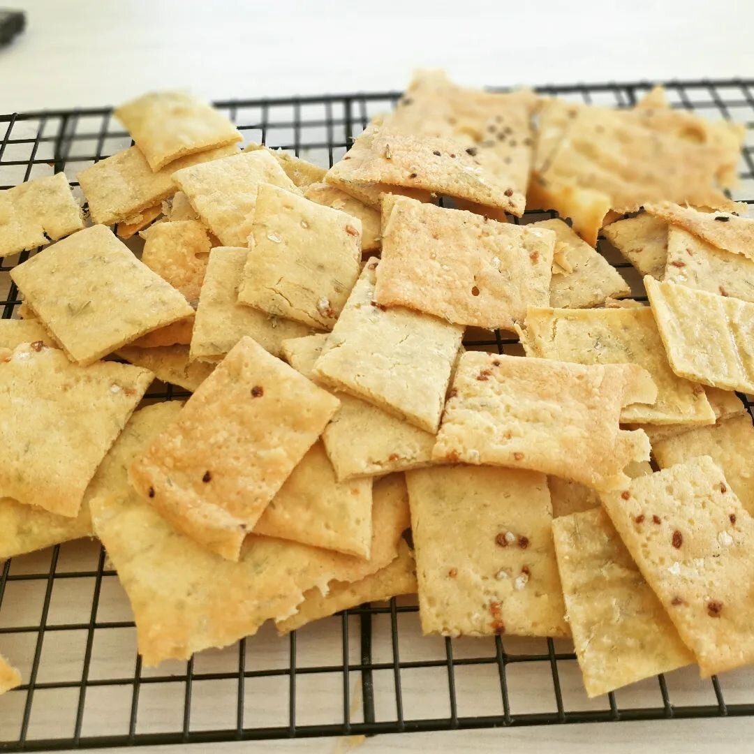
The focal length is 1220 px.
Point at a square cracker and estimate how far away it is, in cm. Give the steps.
Pixel: (232, 447)
Edge pixels: (173, 524), (291, 368)
Span in pixels = sqrt((291 - 173)**2 + (524 - 368)**2) = 196 px
Physical span ~ 4.5 cm
Distance = focal length * physical span / span in pixels = 1220 * 4.5 / 196 = 28.0 cm
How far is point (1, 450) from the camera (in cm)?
28.9
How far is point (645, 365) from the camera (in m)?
0.310
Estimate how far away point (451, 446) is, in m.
0.282
